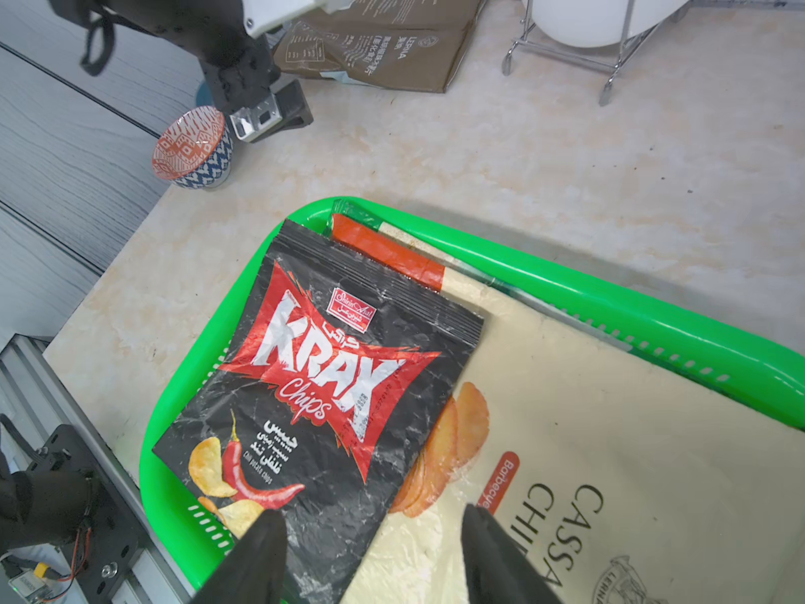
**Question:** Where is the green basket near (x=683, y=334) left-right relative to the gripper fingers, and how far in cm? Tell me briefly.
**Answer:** Looks like 15.8 centimetres right.

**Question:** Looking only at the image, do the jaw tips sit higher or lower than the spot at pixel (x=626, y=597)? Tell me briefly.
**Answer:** The jaw tips are higher in the image.

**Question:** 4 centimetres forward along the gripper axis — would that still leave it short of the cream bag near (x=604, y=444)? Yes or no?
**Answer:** yes

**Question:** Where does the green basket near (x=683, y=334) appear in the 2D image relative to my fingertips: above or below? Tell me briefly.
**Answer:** The green basket near (x=683, y=334) appears above the fingertips in the 2D image.

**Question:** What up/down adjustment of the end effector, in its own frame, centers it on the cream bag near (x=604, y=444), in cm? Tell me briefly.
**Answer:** It's 3.4 centimetres down in the gripper's frame.

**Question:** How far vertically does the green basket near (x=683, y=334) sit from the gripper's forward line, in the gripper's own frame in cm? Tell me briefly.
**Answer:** You need 0.5 centimetres up.

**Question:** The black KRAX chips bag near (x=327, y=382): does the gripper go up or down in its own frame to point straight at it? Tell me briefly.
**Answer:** The gripper should go down.

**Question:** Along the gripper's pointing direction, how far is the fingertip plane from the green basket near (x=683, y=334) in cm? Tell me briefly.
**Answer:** Still 9.2 centimetres.

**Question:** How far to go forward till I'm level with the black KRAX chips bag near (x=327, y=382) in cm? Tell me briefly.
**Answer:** Around 11.9 centimetres forward.

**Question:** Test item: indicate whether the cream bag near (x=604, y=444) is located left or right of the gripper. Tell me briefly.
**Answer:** I'd say right.

